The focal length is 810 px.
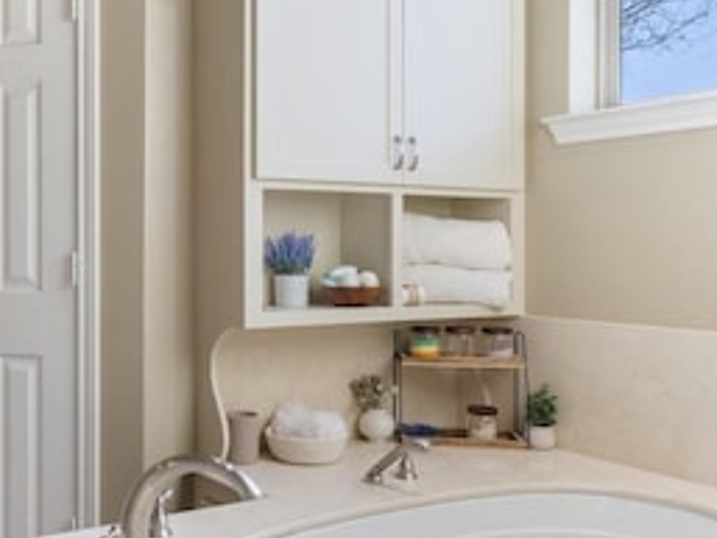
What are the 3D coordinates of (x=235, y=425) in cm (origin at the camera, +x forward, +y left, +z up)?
(218, 34, -42)

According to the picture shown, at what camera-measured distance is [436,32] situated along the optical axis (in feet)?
7.84

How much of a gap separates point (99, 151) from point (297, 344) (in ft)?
2.64

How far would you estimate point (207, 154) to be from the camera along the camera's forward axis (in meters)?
2.18

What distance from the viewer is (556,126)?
254 cm

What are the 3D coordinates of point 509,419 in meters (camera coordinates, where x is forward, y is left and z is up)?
(2.66, -0.42, -0.46)

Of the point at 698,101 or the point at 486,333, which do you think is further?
the point at 486,333

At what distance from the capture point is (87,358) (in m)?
2.20

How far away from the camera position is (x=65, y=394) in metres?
2.22

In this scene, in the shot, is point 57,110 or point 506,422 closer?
point 57,110

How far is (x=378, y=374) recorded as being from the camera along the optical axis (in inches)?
102

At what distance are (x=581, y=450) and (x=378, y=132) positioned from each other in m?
1.06

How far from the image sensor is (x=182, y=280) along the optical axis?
2.23m

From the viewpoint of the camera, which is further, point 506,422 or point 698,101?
point 506,422

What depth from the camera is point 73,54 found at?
220cm

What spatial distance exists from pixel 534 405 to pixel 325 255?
28.9 inches

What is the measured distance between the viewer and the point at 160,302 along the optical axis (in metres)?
2.18

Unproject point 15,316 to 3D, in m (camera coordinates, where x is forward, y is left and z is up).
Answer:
(2.22, 1.00, -0.14)

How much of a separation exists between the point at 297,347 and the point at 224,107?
74 centimetres

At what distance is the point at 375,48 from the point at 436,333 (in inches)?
35.2

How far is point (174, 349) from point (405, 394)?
2.59 ft
